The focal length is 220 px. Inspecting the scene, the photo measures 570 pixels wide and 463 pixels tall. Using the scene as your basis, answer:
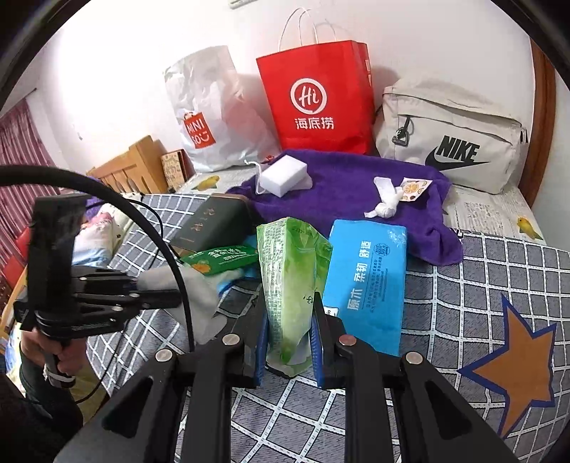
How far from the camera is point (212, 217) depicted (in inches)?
11.92

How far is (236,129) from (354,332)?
48.3cm

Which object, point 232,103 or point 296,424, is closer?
point 296,424

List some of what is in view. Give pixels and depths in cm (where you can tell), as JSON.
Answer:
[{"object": "white bag", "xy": [210, 110], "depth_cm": 41.2}, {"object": "grey Nike bag", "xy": [452, 139], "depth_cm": 28.7}, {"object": "green tissue pack", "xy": [292, 281], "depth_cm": 9.9}, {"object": "blue tissue pack", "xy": [367, 281], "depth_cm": 18.3}, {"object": "purple towel", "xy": [342, 192], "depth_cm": 37.6}, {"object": "bed", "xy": [499, 285]}]

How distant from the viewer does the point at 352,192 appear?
1.217 ft

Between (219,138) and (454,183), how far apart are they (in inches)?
20.83

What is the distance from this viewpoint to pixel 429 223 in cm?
24.9

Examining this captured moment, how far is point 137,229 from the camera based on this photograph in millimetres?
459

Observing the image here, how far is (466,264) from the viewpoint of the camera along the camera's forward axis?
0.222m

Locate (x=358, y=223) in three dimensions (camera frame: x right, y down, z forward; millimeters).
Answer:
(77, -21, 239)

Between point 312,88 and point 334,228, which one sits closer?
point 334,228

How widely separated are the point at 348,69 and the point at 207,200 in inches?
14.14

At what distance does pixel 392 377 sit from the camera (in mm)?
62

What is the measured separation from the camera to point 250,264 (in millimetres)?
282

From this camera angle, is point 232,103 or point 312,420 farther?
point 232,103

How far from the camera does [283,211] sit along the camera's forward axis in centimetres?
31.7

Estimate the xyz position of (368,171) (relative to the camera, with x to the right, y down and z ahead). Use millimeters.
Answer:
(157, -140, 399)

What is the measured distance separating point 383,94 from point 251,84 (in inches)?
15.20
